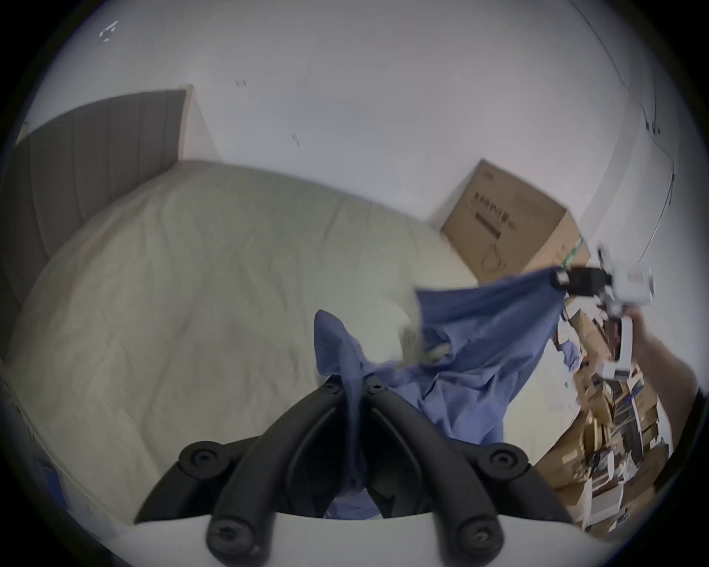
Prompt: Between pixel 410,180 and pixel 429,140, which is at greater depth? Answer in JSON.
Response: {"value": "pixel 410,180"}

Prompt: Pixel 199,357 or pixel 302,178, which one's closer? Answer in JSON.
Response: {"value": "pixel 199,357"}

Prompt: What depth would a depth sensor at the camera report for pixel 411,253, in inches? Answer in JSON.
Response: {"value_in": 28.6}

